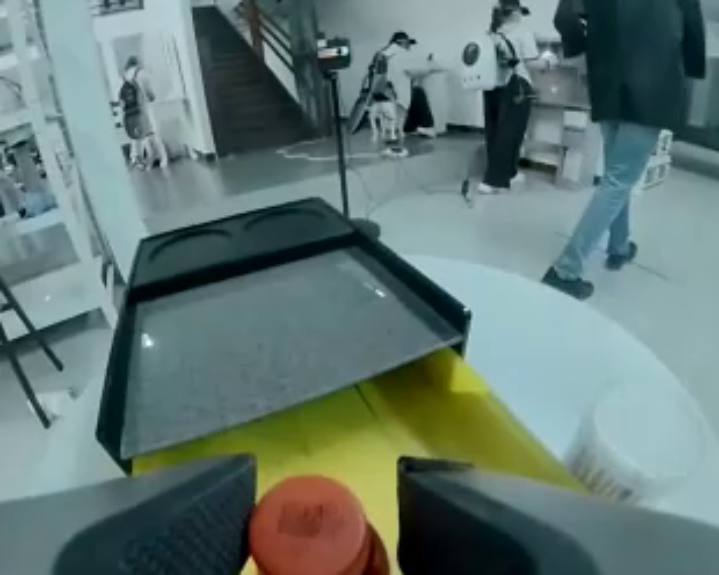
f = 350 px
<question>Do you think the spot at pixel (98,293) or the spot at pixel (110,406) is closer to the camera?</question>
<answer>the spot at pixel (110,406)</answer>
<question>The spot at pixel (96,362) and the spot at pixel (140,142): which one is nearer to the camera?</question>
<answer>the spot at pixel (96,362)</answer>
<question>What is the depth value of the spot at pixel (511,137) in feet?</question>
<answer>8.6 feet</answer>
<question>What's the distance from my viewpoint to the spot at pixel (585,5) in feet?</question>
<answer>3.5 feet</answer>
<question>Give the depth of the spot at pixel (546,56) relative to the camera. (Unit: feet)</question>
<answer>9.2 feet</answer>
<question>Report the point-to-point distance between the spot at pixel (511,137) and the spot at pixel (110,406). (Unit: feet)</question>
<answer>10.1 feet</answer>
